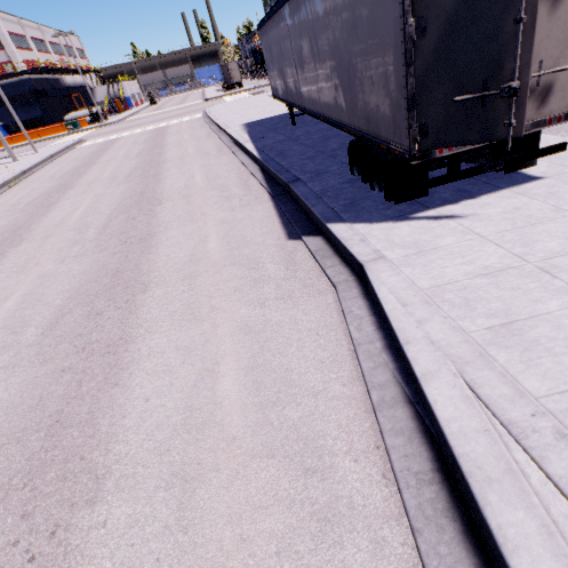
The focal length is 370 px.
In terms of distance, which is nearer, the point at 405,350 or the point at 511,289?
the point at 405,350

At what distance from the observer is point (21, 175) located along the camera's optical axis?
880 inches

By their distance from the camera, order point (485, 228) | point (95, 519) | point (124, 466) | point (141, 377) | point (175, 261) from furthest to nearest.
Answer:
1. point (175, 261)
2. point (485, 228)
3. point (141, 377)
4. point (124, 466)
5. point (95, 519)

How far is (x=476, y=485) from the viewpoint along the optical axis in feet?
6.84

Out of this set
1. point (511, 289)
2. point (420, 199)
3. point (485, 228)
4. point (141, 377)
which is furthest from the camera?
point (420, 199)

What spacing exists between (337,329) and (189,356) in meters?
1.78

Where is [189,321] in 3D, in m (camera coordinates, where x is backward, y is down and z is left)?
(-5.04, 0.52, 1.26)

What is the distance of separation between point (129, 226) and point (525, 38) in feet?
28.1

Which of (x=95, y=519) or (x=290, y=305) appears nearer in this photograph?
(x=95, y=519)

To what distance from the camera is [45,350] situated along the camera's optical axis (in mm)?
5319

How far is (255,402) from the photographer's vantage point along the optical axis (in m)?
3.50

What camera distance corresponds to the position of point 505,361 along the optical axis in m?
2.82

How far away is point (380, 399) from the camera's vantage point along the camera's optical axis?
121 inches

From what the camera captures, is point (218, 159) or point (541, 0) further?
point (218, 159)

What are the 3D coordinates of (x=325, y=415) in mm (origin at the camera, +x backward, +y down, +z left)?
(-3158, 1167, -369)

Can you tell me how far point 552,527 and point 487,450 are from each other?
51 centimetres

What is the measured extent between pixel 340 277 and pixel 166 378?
2.50 meters

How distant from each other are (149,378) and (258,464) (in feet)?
6.16

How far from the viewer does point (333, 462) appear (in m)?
2.76

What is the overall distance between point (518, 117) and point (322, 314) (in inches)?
132

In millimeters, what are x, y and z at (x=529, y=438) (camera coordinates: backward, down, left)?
(-2225, 1015, -1612)

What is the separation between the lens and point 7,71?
2194 inches

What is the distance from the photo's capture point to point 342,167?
872 centimetres
